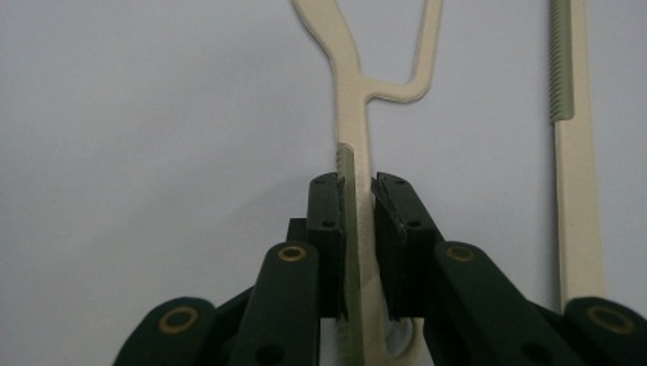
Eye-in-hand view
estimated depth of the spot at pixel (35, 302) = 4.0 inches.
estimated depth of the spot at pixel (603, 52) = 5.1 inches.
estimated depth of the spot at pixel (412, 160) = 4.6 inches.
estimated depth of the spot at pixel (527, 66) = 5.0 inches.
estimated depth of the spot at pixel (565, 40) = 5.1 inches.
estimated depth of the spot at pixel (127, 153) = 4.6 inches.
